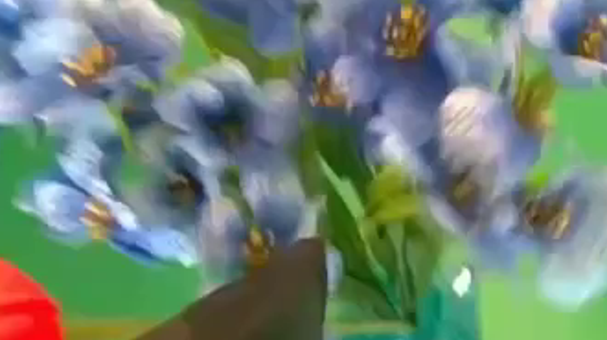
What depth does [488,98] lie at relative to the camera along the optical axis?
0.496ft

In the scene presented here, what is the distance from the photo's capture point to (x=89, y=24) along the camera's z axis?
0.570 ft

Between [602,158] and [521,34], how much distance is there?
305mm

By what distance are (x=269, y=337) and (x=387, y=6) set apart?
0.348 ft

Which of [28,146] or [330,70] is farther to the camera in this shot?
[28,146]

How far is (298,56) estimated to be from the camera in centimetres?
16.9

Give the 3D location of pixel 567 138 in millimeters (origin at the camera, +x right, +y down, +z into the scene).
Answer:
(197, -24, 422)

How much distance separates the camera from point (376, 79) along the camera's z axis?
0.537 ft

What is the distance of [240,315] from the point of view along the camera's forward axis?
0.078 meters

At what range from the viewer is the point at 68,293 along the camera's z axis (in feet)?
1.487

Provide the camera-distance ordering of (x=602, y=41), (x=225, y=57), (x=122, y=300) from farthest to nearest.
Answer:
(x=122, y=300)
(x=225, y=57)
(x=602, y=41)

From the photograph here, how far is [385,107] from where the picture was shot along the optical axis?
0.163 meters

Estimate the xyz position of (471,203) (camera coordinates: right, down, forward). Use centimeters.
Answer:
(4.5, 0.9, 15.5)

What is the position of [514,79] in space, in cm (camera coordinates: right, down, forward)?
(5.5, -2.4, 15.1)

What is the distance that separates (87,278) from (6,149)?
167 millimetres

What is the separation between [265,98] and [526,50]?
73 mm

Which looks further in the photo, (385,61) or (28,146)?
(28,146)

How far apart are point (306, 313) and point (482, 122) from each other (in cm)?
8.2

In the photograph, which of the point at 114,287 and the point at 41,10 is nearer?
the point at 41,10

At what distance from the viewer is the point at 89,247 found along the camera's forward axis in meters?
0.471

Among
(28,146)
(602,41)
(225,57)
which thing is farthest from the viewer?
(28,146)

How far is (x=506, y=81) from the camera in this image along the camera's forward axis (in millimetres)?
151

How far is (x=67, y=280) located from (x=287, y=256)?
402 mm
